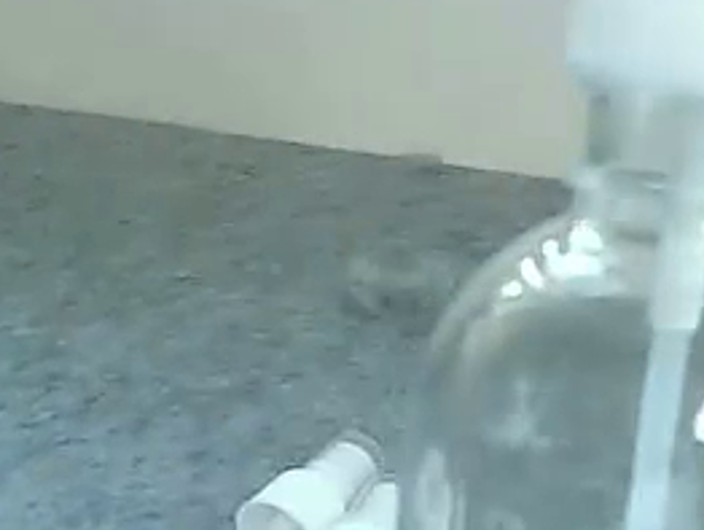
Point column 184, row 466 is at a depth of 35.1 centimetres.
The camera is separated from point column 361, row 68 by 51.5 centimetres.
Out of point column 197, row 299 and point column 275, row 143, the one further from the camera is point column 275, row 143.
